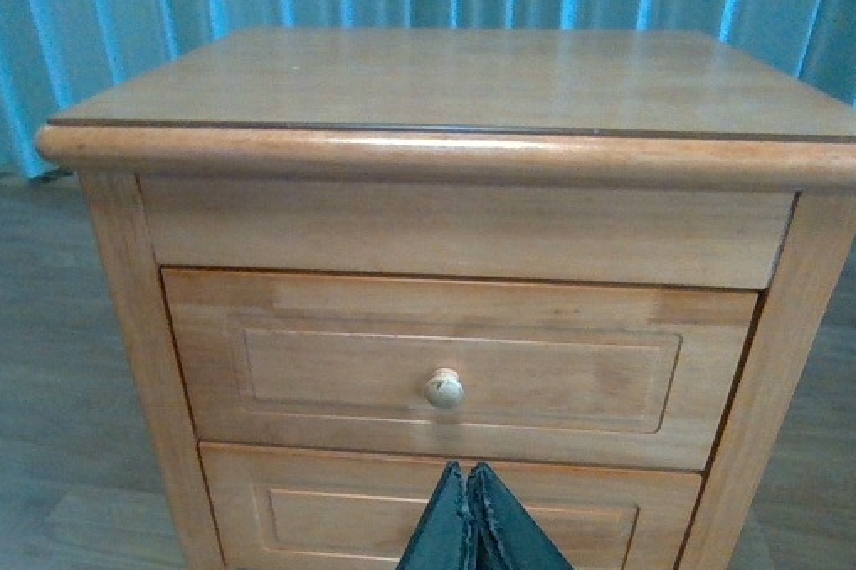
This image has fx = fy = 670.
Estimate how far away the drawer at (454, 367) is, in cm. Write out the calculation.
Real size ≈ 36.6 cm
Endpoints: (180, 355), (731, 381)
Apparent size = √((731 − 180)² + (381 − 355)²) = 552 px
Depth = focal length × real size ÷ apparent size = 670 × 36.6 ÷ 552 = 44.4 cm
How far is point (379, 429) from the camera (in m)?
0.48
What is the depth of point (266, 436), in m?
0.50
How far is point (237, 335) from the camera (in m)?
0.45
